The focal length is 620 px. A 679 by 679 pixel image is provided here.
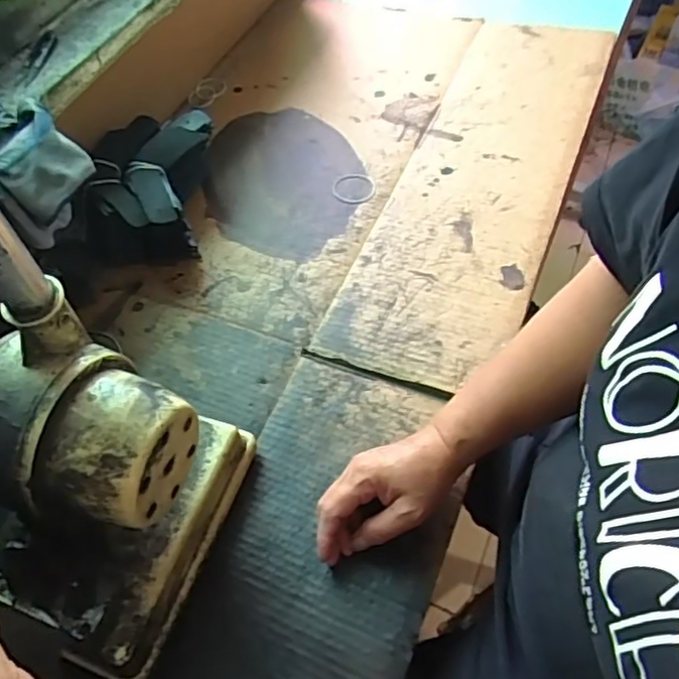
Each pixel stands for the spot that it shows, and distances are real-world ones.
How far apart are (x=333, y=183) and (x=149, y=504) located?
0.505m

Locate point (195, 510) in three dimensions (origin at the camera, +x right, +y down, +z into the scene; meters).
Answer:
(-0.118, 0.140, 0.507)

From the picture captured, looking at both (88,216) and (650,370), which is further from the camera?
(88,216)

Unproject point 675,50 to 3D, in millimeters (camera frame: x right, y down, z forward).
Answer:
(947, -817, 1800)

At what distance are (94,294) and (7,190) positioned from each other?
169 mm

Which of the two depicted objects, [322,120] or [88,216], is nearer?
[88,216]

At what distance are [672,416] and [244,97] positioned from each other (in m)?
0.773

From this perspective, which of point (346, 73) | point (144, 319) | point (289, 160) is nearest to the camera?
point (144, 319)

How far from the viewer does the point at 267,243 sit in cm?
74.3

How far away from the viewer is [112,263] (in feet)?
2.371

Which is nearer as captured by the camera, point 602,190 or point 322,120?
point 602,190

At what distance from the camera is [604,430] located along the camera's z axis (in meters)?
0.339

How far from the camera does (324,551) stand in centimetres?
50.6

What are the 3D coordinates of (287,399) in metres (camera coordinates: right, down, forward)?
(-0.053, 0.060, 0.622)

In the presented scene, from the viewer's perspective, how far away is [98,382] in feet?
1.365

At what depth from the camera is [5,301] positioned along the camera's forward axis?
37.6 cm

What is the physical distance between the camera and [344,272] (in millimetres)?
716

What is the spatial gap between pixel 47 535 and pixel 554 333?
419 mm

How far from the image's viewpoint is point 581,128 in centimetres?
81.8

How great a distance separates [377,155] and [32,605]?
2.093 feet

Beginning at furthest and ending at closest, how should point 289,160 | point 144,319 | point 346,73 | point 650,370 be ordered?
point 346,73 → point 289,160 → point 144,319 → point 650,370

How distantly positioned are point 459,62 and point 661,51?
121.6 cm

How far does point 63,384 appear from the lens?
400mm
